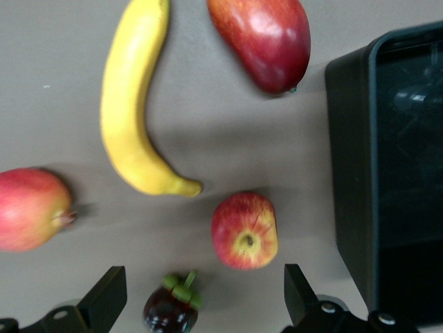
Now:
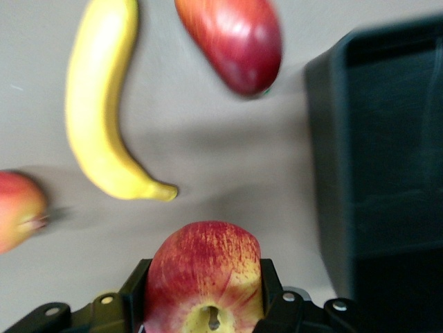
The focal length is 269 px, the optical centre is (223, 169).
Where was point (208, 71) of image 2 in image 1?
[233, 71]
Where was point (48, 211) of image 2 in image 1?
[74, 208]
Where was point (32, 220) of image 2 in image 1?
[62, 215]
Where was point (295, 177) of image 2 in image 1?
[314, 173]
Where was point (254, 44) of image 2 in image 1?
[285, 44]
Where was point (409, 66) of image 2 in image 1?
[425, 66]
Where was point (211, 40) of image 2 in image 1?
[244, 40]
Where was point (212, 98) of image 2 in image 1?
[237, 97]
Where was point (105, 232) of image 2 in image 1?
[128, 228]
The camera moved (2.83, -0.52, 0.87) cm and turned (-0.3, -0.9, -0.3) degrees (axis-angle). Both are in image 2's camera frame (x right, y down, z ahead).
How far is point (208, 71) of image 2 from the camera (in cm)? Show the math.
Same point in image 1: (233, 71)
Lens distortion: small
Corrected for the turn = (233, 71) rotated by (0.3, 0.9, 0.3) degrees = (238, 69)
Disparity in x = 238 - 208 = 30 px
Pixels from centre = 238 - 223 = 15 px
Depth = (focal length * move right - pixels from centre * move ahead) / disparity = (269 * 2.83 - 15 * 0.87) / 30 = (761.27 - 13.05) / 30 = 748.22 / 30 = 24.9 cm
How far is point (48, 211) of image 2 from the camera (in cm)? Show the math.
Same point in image 1: (74, 208)
Lens distortion: small
Corrected for the turn = (74, 208) rotated by (0.3, 0.9, 0.3) degrees = (79, 205)
Disparity in x = 79 - 48 = 31 px
Pixels from centre = 79 - 223 = -144 px
Depth = (focal length * move right - pixels from centre * move ahead) / disparity = (269 * 2.83 - (-144) * 0.87) / 31 = (761.27 - (-125.28)) / 31 = 886.55 / 31 = 28.6 cm
